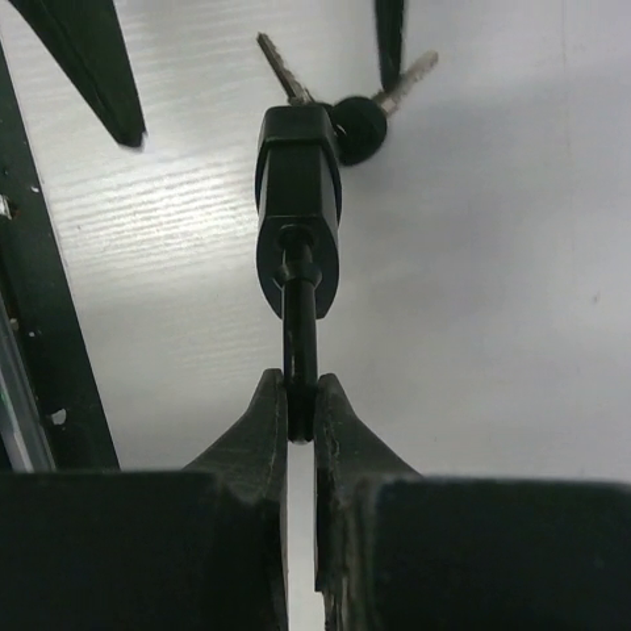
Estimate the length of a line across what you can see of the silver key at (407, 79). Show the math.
Actual size ≈ 3.2 cm
Edge pixels: (381, 106), (436, 52)
Apparent size = √((436 − 381)² + (106 − 52)²) = 77 px
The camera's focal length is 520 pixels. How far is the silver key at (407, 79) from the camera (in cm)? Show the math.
Distance from the camera = focal length × actual size ÷ apparent size = 520 × 3.2 ÷ 77 = 21.6 cm
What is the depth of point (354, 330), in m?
0.249
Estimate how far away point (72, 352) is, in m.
0.267
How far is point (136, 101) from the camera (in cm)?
15.0
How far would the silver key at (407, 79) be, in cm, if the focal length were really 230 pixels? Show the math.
Distance from the camera = focal length × actual size ÷ apparent size = 230 × 3.2 ÷ 77 = 9.6 cm
